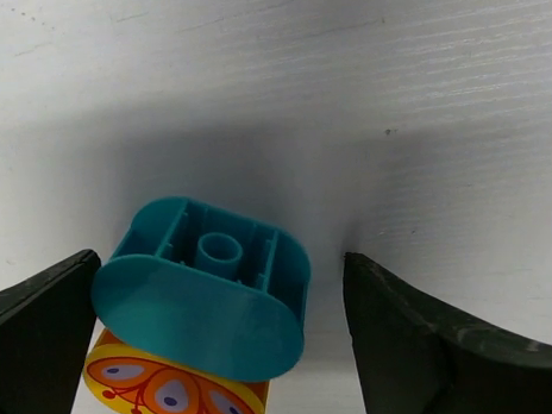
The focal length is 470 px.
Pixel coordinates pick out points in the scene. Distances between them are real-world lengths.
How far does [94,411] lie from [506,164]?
20.5 centimetres

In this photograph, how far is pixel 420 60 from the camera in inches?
4.64

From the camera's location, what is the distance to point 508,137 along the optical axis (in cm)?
12.6

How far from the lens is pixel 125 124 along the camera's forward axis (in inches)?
5.35

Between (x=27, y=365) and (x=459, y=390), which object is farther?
(x=27, y=365)

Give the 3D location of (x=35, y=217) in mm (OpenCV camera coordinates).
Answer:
(-85, 4, 159)

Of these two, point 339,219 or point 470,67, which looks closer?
point 470,67

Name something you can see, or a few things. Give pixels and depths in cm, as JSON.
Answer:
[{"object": "teal rounded lego", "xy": [205, 289], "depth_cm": 12.4}, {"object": "yellow-orange printed lego", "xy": [175, 396], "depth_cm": 14.9}]

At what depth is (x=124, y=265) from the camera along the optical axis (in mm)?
124

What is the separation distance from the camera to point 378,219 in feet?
0.47

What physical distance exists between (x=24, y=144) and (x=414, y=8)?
121mm

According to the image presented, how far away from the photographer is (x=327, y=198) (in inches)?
5.56

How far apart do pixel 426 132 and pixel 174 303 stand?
82 mm

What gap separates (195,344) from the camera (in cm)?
13.4

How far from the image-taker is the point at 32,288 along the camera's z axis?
0.10 metres

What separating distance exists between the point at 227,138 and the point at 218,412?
0.09 metres

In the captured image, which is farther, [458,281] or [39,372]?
[458,281]

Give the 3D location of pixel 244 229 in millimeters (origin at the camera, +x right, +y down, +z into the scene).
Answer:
(-10, 7, 146)
